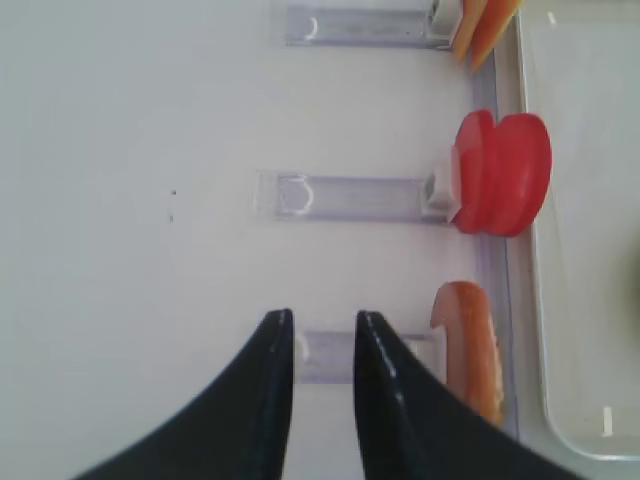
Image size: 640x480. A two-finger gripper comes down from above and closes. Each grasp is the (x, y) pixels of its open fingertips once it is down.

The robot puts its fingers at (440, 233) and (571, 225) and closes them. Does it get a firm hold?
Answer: No

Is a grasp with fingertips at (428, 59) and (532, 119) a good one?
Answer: No

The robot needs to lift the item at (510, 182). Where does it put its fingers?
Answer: [[429, 161], [566, 165]]

